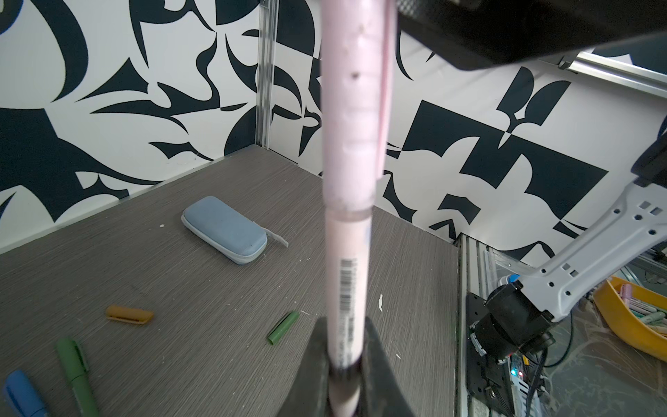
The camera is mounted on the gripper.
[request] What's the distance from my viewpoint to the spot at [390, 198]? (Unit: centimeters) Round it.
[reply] Estimated at 75 centimeters.
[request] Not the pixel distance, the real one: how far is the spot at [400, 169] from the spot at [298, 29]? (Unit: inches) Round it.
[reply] 18 inches
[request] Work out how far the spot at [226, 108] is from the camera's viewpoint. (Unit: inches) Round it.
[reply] 26 inches or so.
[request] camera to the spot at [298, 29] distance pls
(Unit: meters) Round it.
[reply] 0.64 meters from the camera.
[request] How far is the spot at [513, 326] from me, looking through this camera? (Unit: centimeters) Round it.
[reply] The camera is 36 centimeters from the spot at [513, 326].
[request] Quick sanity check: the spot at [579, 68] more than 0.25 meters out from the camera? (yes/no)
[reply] yes
